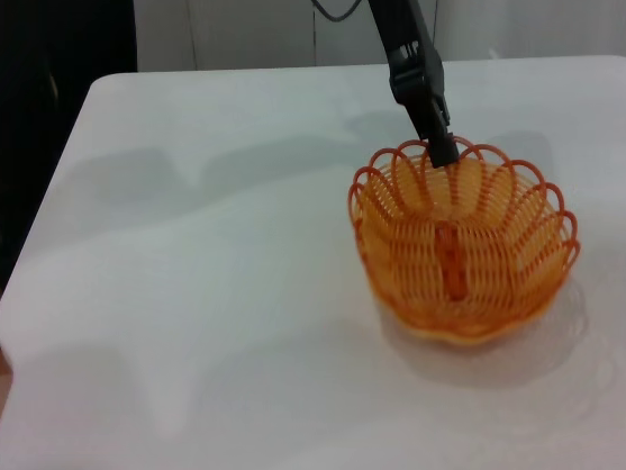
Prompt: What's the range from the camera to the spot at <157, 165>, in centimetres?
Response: Roughly 59.4cm from the viewpoint.

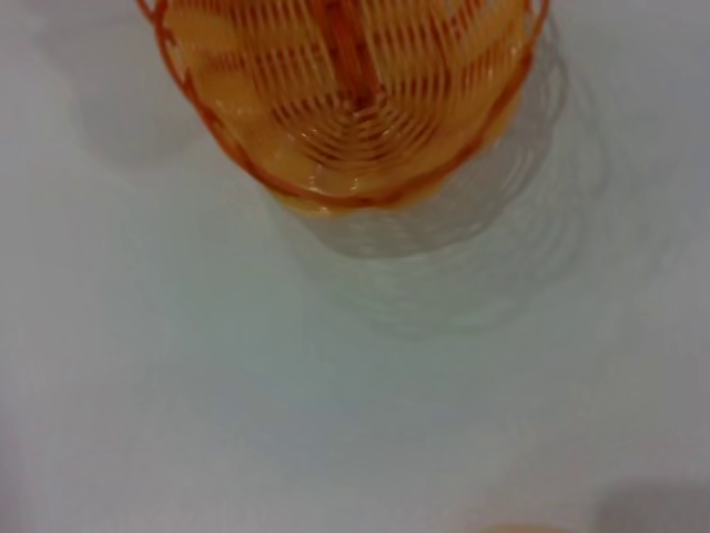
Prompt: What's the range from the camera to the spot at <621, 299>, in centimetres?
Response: Roughly 24.8cm from the viewpoint.

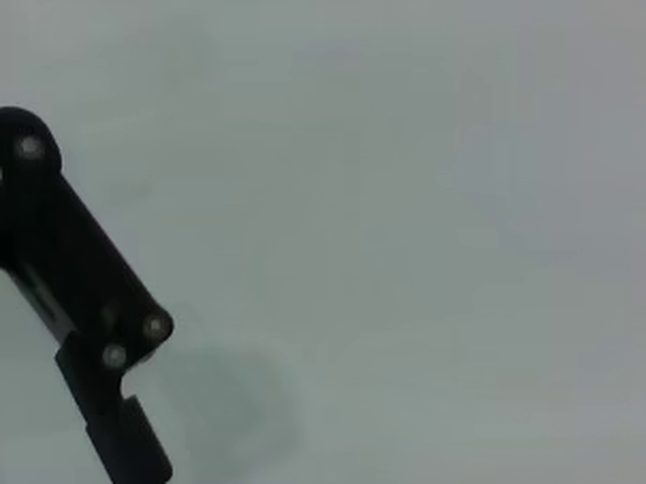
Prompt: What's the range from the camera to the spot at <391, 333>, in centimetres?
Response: Roughly 45.6cm from the viewpoint.

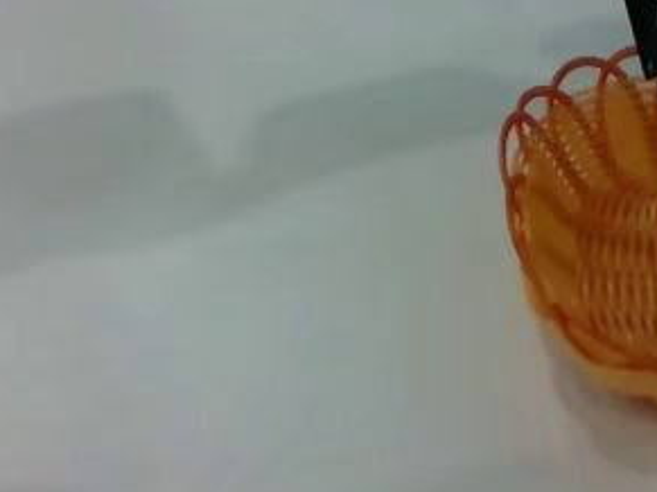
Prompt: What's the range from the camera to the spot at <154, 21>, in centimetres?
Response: Roughly 68.5cm from the viewpoint.

